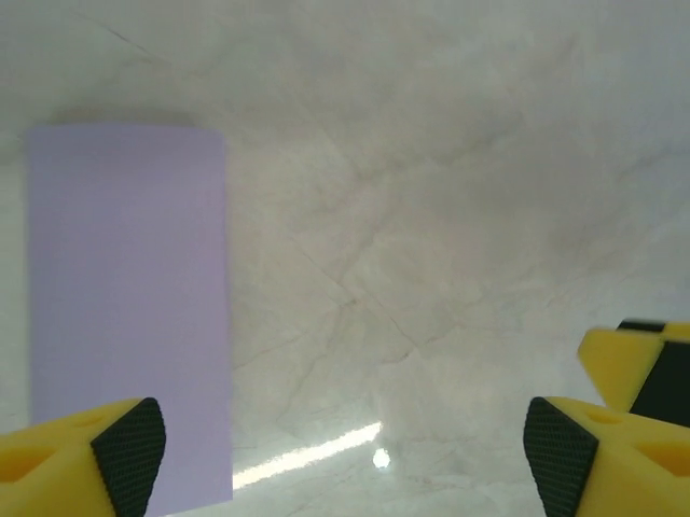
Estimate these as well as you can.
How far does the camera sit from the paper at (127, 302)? 22.5 cm.
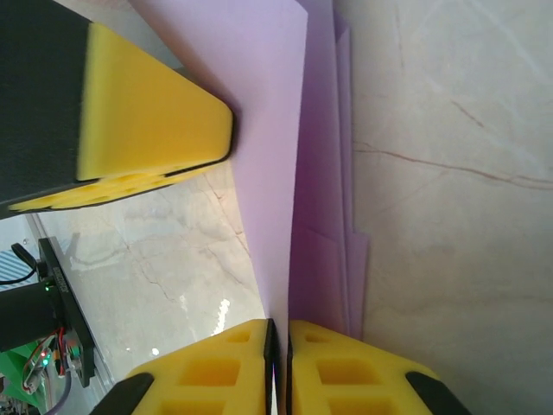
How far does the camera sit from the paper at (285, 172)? 8.7 cm.
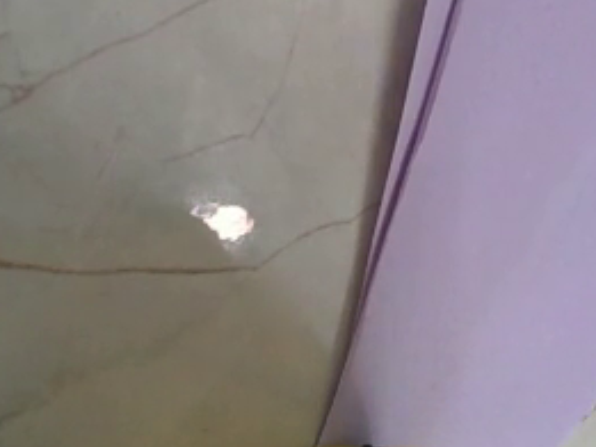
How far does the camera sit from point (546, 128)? 9.2 cm.
